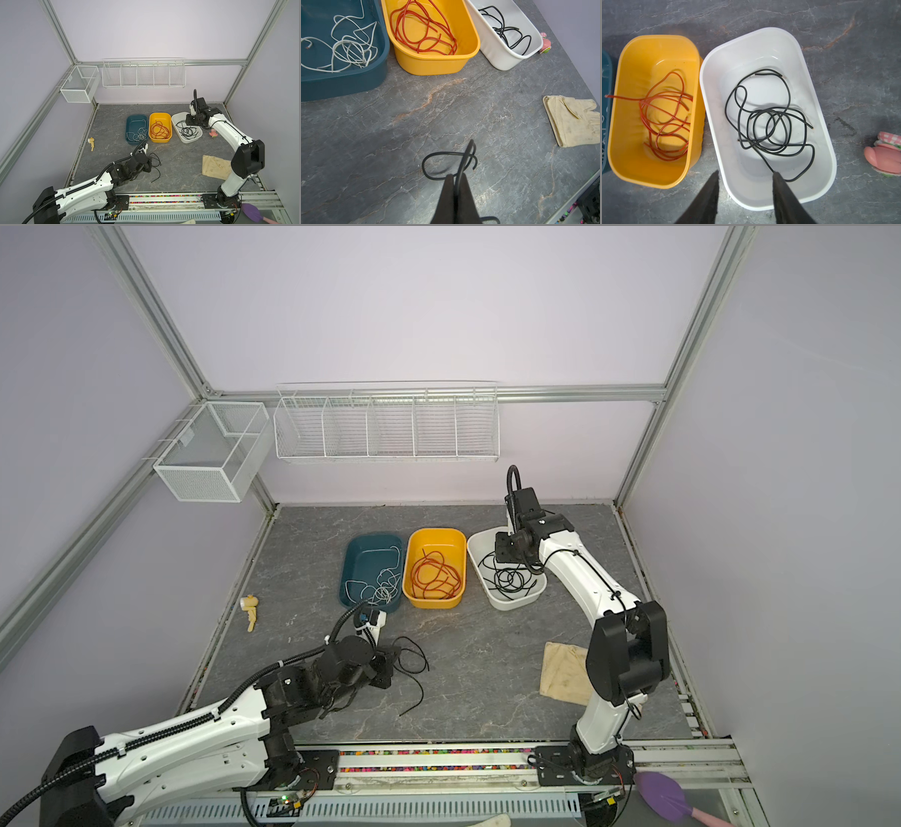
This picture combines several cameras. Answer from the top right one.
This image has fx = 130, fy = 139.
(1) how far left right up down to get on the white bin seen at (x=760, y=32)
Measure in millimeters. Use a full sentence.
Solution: The gripper is lined up with the white bin seen at (x=760, y=32) once it moves 26 millimetres to the right and 98 millimetres up.
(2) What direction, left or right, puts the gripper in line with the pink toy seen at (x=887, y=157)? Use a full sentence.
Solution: Horizontally, the pink toy seen at (x=887, y=157) is offset from the gripper to the right.
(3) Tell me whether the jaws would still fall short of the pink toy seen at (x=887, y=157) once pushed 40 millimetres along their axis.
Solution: Yes.
